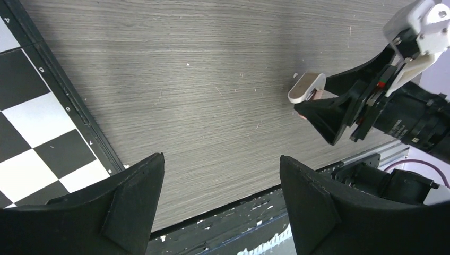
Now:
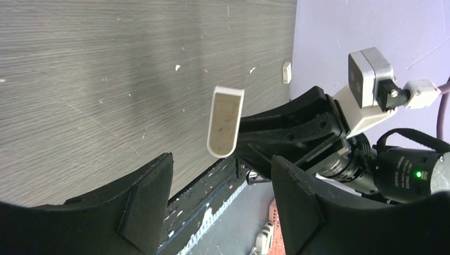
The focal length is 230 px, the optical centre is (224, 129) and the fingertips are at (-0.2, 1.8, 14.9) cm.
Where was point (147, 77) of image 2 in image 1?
[271, 79]
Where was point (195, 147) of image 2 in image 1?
[296, 150]
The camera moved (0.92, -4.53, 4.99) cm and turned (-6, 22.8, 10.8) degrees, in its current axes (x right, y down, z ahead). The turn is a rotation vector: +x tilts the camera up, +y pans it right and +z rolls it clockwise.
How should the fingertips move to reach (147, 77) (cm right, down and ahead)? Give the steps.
Match in image 1: (271, 79)
Lens distortion: small
Corrected for the turn = (271, 79) rotated by (6, -22.8, -10.8) degrees = (166, 53)
Shift in y = 53 − 77 = -24 px
Pixels from centre = 53 − 129 = -76 px
Depth = (focal length × move down − pixels from centre × move ahead) / shift = (230 × (-4.53) − (-76) × 4.99) / (-24) = (-1041.9 − (-379.24)) / (-24) = -662.66 / (-24) = 27.6 cm
Right of the camera ≈ -9.3 cm
Down from the camera ≈ -6.1 cm
From the fingertips = (right, down, depth) − fingertips = (-9.3, -6.1, 27.6) − (-0.2, 1.8, 14.9) = (-9.1, -7.9, 12.7) cm
Between the fingers? no
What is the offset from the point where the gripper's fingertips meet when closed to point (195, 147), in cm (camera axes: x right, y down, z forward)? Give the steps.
Match in image 1: (296, 150)
Lens distortion: small
Corrected for the turn = (296, 150) rotated by (6, -22.8, -10.8) degrees = (203, 121)
Shift in y = 121 − 147 = -26 px
Pixels from centre = 121 − 129 = -8 px
Depth = (focal length × move down − pixels from centre × move ahead) / shift = (230 × (-4.53) − (-8) × 4.99) / (-26) = (-1041.9 − (-39.92)) / (-26) = -1001.98 / (-26) = 38.5 cm
Right of the camera = (x − centre x) × depth / focal length = (195 − 224) × 38.5 / 230 = -4.9 cm
Down from the camera = (y − centre y) × depth / focal length = (147 − 129) × 38.5 / 230 = 3.0 cm
From the fingertips = (right, down, depth) − fingertips = (-4.9, 3.0, 38.5) − (-0.2, 1.8, 14.9) = (-4.7, 1.2, 23.6) cm
Between the fingers? no
